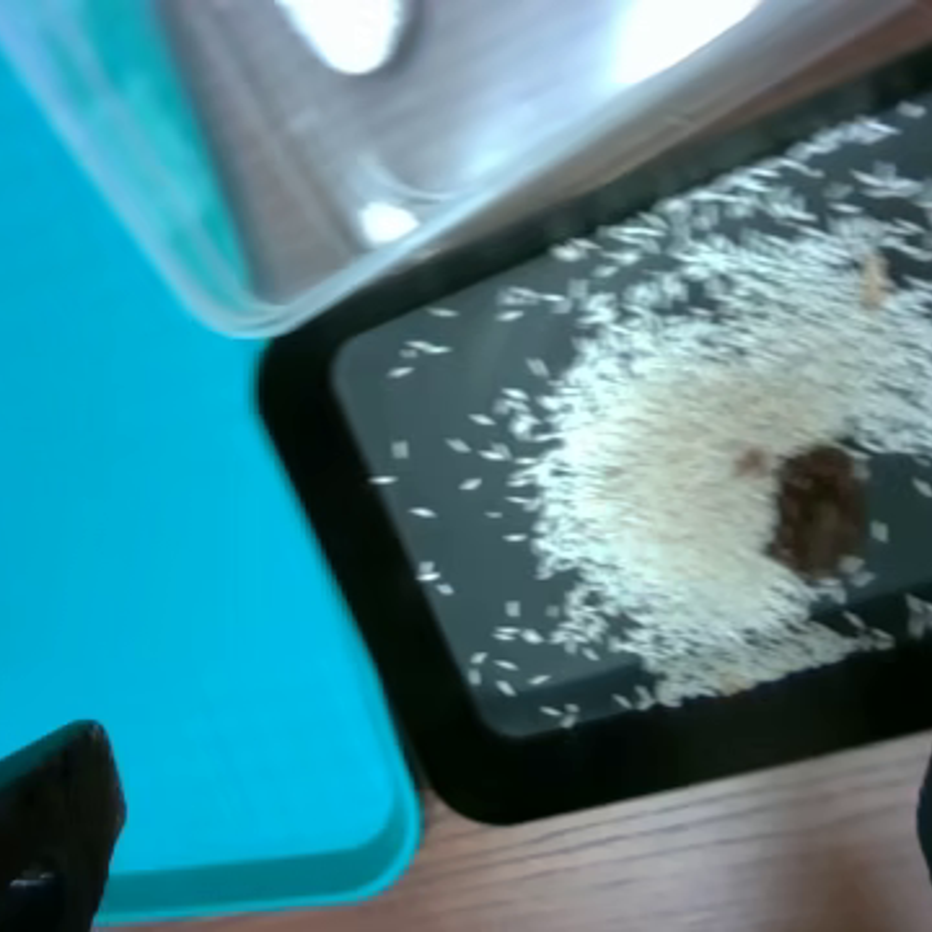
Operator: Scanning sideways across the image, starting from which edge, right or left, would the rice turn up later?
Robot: left
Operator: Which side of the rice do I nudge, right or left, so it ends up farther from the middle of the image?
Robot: left
